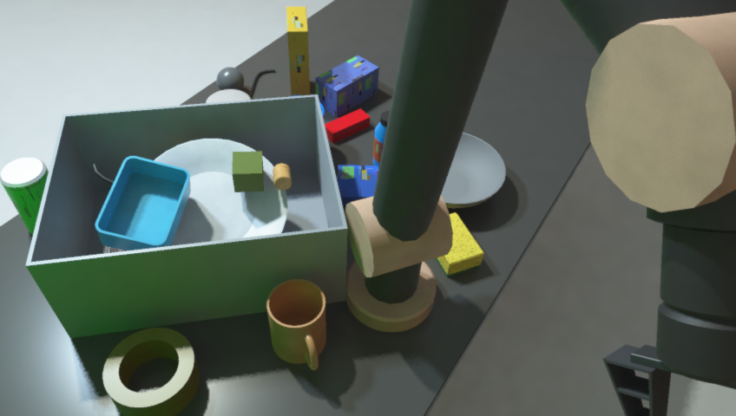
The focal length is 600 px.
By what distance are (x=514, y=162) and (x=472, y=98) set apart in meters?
0.61

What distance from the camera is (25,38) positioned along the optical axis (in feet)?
8.17

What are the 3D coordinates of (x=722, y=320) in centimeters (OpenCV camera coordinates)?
(20.1, 6.4, 33.8)

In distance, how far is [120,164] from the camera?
1.01 m

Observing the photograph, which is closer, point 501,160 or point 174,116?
point 174,116

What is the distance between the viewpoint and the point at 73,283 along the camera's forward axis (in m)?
0.77

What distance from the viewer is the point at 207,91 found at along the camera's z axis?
4.152 feet

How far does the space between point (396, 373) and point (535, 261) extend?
106.3 cm

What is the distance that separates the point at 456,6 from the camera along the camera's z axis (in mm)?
473

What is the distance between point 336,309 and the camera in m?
0.91

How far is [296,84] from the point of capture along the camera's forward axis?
120.1 cm

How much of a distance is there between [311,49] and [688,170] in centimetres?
117.3

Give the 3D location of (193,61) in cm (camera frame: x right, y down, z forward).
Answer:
(-71.4, -60.0, 243.1)

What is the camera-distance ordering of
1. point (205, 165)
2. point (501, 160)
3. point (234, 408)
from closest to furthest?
point (234, 408) < point (205, 165) < point (501, 160)

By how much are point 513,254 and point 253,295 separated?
43.4 cm

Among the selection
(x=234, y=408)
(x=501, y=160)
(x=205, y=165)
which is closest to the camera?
(x=234, y=408)

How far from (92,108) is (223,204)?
59.80 inches

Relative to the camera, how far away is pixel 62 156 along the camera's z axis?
890mm

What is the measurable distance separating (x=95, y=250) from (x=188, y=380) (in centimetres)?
31.9

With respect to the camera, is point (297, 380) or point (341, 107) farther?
point (341, 107)

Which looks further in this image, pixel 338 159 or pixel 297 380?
pixel 338 159

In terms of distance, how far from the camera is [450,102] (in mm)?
560

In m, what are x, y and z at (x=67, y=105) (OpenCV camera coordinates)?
(-1.111, -0.380, 2.201)
